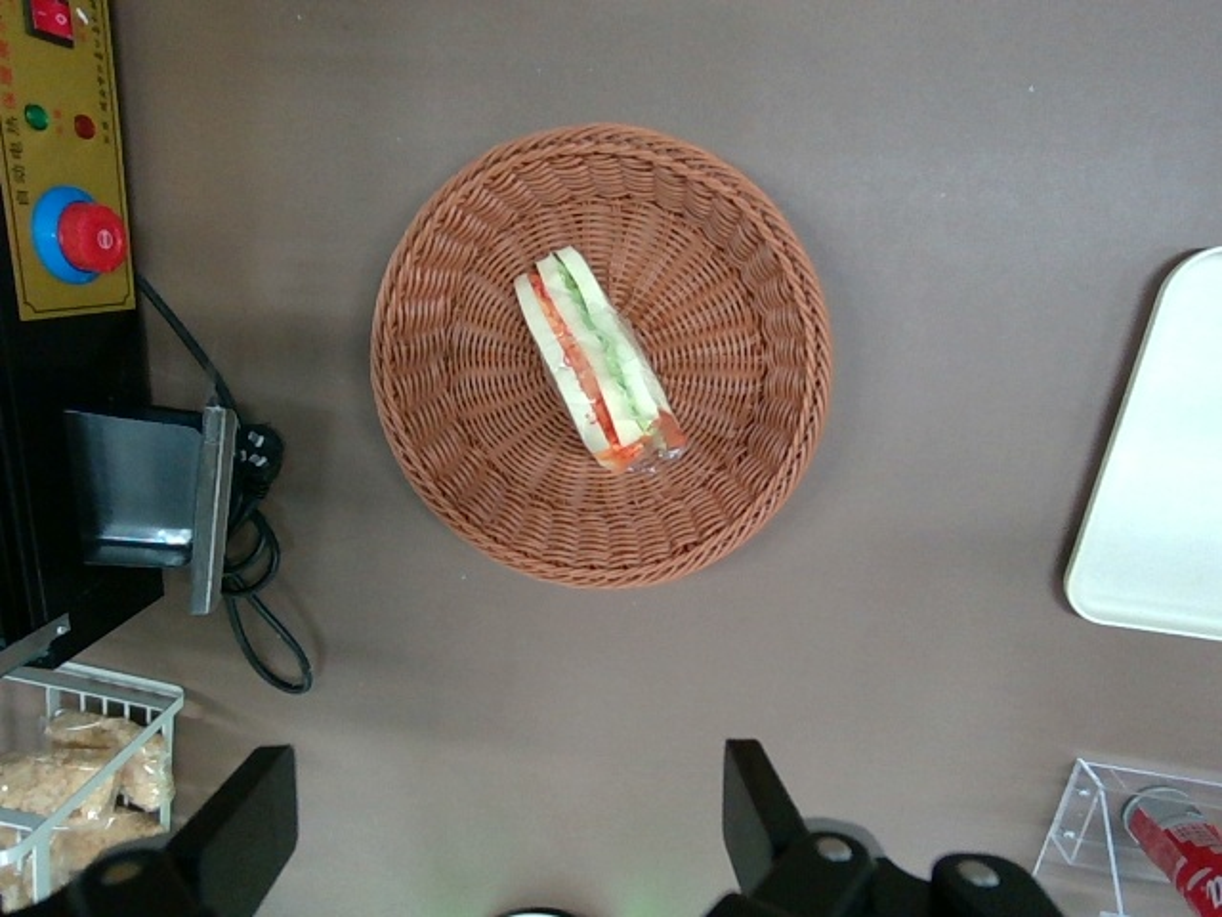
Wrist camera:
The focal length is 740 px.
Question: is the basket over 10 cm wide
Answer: Yes

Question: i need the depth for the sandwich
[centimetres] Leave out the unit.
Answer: 42.0

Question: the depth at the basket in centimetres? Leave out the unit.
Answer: 49.1

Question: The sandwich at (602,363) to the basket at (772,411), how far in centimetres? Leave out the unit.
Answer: 13.4

